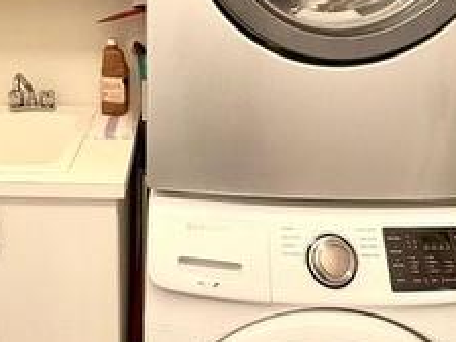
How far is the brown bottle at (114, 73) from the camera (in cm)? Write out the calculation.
Edges: (114, 39), (114, 117)
True size ≈ 24.7 cm
Size in the image = 117 − 39 = 78 px
Focal length ≈ 560 px
Depth = focal length × true size ÷ size in the image = 560 × 24.7 ÷ 78 = 177.3 cm
